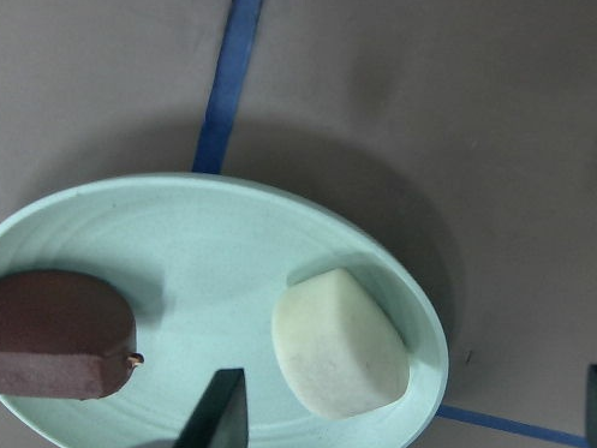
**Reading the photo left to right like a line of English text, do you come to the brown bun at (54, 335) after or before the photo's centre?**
before

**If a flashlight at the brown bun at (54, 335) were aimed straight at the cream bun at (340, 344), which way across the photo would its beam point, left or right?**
right

